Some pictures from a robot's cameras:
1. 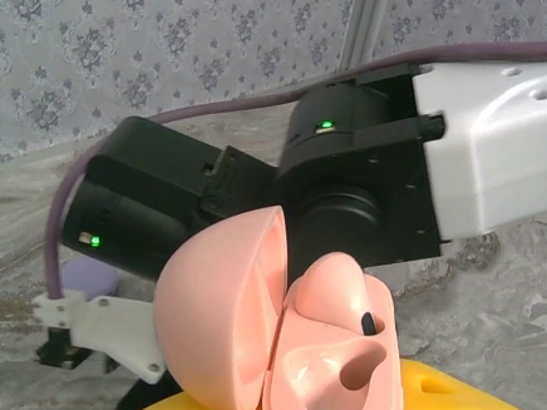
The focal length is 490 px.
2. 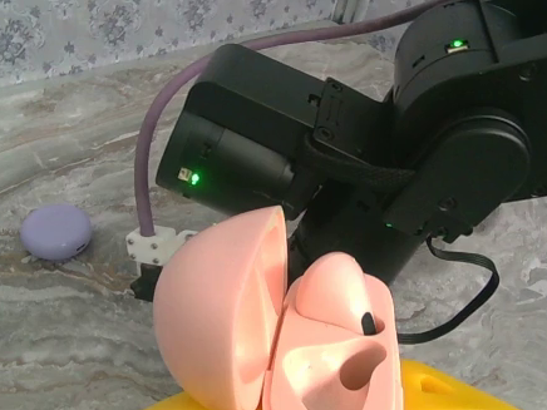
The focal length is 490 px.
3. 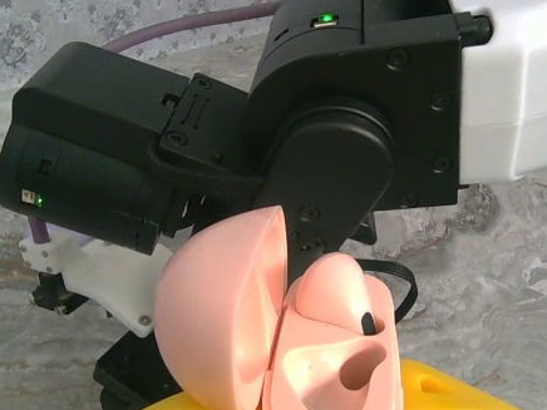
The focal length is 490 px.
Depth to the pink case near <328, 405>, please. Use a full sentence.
The distance from the camera to the pink case near <328, 405> is 7.2 cm.

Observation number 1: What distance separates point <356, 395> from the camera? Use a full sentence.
From the lens, point <356, 395> is about 7.4 cm away.

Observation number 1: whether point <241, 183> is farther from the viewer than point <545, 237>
no

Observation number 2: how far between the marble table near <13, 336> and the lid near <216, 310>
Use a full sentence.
The segment joining the marble table near <13, 336> and the lid near <216, 310> has a length of 33.6 cm.

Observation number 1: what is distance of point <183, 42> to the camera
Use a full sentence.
Point <183, 42> has a depth from the camera of 66.6 cm.

